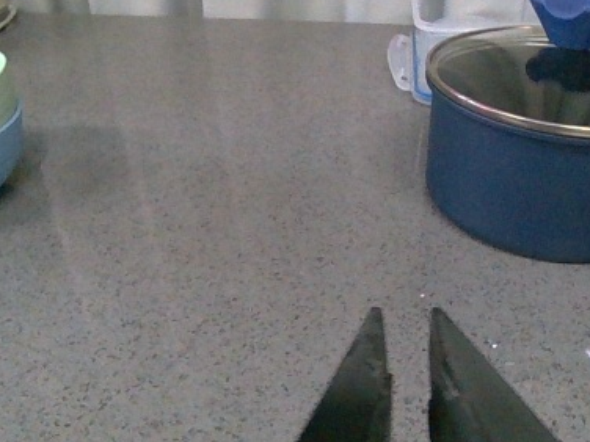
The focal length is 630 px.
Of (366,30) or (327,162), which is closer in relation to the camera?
(327,162)

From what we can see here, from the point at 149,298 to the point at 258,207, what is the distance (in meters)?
0.103

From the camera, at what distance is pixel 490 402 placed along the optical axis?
7.6cm

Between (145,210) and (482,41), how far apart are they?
25.7 cm

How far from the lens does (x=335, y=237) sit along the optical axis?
0.391 metres

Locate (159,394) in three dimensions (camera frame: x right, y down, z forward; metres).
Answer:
(-0.062, 0.079, 0.295)

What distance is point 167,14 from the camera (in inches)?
32.23

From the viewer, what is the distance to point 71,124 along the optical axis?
541 millimetres

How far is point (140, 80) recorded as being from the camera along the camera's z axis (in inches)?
24.45

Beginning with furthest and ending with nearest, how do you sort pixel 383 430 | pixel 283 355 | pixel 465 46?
pixel 465 46, pixel 283 355, pixel 383 430

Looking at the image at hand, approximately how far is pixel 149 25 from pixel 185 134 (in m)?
0.322

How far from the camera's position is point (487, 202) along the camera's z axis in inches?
14.17

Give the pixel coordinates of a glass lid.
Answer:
(571, 79)

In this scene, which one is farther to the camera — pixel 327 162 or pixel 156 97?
pixel 156 97

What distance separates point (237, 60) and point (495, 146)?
391mm

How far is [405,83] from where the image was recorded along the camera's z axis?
587mm

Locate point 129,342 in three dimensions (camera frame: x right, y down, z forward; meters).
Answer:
(-0.082, 0.061, 0.324)

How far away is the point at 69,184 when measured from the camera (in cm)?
45.7
